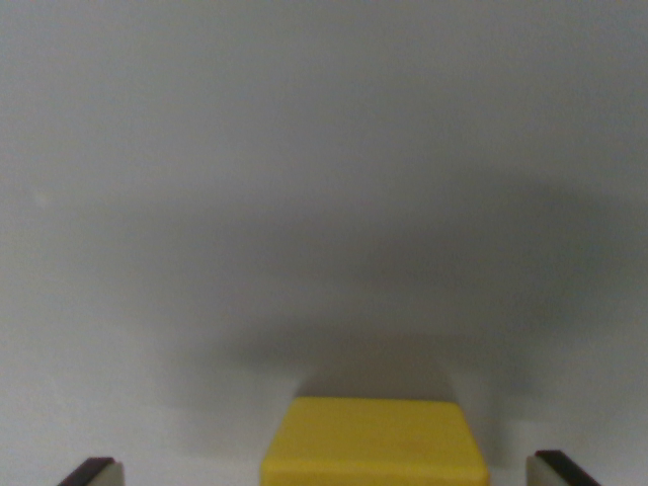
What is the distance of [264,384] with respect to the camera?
0.166m

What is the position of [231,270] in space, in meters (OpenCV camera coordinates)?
(-0.026, 0.006, 0.165)

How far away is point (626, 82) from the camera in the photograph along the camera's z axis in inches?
6.14

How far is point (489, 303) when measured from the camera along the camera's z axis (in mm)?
161

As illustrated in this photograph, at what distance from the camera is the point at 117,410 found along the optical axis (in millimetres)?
169

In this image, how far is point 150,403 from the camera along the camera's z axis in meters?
0.168

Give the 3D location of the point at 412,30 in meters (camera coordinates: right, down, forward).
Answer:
(0.021, -0.056, 0.159)

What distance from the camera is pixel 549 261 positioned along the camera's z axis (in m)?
0.159

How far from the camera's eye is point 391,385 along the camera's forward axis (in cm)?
16.4

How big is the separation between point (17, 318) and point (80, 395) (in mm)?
27

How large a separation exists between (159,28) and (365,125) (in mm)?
59

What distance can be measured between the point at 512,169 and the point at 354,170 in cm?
4.0

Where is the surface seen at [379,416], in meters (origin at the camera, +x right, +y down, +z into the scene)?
(0.012, 0.040, 0.150)

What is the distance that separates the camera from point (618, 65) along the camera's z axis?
156 mm

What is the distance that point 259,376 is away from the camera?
16.6cm

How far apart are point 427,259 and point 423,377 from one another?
1.22 inches

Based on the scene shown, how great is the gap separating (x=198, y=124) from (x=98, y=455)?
9.3cm
